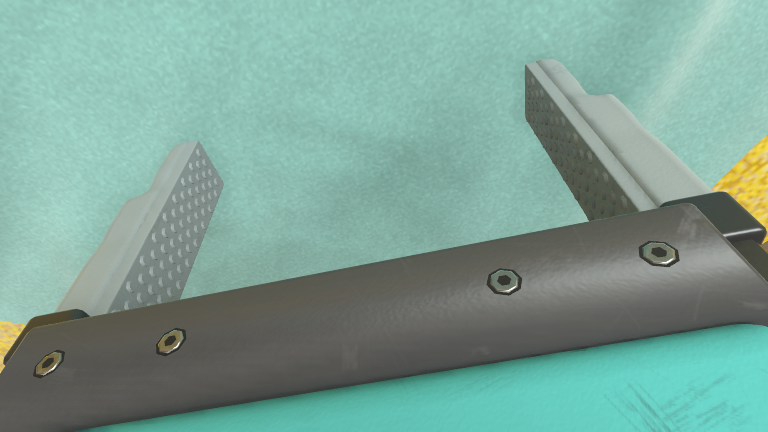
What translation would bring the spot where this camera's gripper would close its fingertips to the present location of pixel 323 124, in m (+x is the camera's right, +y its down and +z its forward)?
(-0.018, -0.009, 0.035)

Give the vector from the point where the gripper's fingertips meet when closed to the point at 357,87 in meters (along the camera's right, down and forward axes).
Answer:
(-0.003, -0.022, 0.026)

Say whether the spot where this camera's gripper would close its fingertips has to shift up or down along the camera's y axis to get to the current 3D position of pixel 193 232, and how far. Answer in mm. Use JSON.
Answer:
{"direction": "down", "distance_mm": 35}

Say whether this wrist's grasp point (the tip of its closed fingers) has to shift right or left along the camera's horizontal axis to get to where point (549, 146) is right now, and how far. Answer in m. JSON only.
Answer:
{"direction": "right", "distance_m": 0.056}

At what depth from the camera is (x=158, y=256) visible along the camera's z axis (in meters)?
0.114

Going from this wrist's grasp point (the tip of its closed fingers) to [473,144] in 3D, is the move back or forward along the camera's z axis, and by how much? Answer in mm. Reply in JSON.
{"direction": "forward", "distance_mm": 46}

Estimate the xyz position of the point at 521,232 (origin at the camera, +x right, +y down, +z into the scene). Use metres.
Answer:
(0.074, 0.009, 0.232)

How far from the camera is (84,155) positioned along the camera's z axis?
0.617 feet

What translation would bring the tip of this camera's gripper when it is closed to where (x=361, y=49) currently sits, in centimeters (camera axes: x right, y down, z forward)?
(-0.1, -3.4, 1.6)

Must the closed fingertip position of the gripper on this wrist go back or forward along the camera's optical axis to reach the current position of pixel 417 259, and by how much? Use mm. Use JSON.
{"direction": "back", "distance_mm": 82}

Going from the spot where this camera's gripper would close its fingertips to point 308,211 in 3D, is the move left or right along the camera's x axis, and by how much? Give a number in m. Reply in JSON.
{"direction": "left", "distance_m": 0.030}

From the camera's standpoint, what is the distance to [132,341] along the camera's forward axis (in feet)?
0.221

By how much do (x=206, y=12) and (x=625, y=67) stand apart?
0.158m

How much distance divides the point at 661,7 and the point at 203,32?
0.536 feet

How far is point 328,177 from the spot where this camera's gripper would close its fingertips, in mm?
57

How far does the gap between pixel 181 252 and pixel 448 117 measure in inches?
4.67

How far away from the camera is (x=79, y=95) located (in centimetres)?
17.1

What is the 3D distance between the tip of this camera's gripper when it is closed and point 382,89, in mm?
35

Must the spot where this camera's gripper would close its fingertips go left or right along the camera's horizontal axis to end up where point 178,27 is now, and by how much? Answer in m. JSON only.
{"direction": "left", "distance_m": 0.067}

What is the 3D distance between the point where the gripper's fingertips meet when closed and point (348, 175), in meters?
0.055
